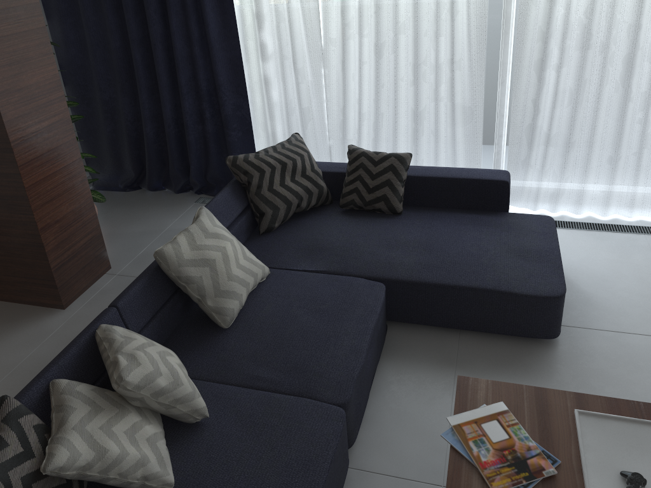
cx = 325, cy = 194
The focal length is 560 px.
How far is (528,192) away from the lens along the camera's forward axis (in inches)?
155

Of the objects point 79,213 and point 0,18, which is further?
point 79,213

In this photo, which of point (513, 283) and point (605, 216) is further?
point (605, 216)

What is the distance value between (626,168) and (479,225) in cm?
125

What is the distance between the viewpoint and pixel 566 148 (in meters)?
3.70

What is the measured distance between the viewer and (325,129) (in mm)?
4203

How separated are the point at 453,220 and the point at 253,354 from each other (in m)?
1.49

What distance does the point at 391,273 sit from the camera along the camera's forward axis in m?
2.85

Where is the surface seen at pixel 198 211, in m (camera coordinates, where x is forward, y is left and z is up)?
(2.78, 0.63, -0.09)

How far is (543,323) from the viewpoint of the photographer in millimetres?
2687

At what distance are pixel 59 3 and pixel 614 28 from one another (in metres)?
3.88

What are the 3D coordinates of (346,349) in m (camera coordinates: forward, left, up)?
(2.36, -0.09, -0.65)

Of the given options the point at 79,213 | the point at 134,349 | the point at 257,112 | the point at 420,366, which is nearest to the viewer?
the point at 134,349

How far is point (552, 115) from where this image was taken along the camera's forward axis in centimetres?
364

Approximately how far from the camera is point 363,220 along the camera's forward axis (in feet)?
11.0

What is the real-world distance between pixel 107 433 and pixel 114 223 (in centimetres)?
276

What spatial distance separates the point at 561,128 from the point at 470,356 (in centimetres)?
179

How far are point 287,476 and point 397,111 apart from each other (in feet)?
8.87

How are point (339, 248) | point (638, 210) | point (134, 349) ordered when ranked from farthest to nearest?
point (638, 210) > point (339, 248) > point (134, 349)

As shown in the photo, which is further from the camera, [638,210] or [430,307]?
[638,210]

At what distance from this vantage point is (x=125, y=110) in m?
4.51

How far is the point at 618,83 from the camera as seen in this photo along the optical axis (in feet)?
11.4

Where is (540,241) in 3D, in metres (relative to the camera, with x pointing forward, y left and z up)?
(3.03, -1.16, -0.26)
